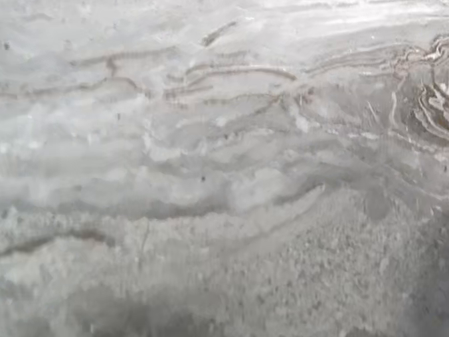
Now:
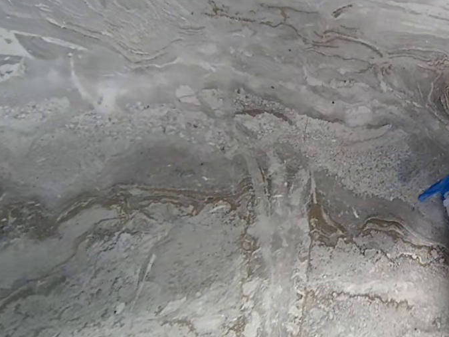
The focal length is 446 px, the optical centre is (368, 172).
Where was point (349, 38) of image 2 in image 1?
[233, 68]
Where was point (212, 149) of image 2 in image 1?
out of view
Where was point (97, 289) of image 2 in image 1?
out of view
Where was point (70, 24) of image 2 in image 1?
out of view
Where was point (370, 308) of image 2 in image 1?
out of view
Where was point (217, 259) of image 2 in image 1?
out of view
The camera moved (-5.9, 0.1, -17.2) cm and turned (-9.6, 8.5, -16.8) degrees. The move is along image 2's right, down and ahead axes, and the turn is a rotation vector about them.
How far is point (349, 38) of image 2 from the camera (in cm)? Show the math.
In image 1: (233, 68)
Lens distortion: small, but non-square pixels can throw off triangulation
Depth ≈ 36.6 cm
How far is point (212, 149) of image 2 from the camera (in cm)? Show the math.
In image 1: out of view, so can't triangulate
Depth ≈ 28.7 cm
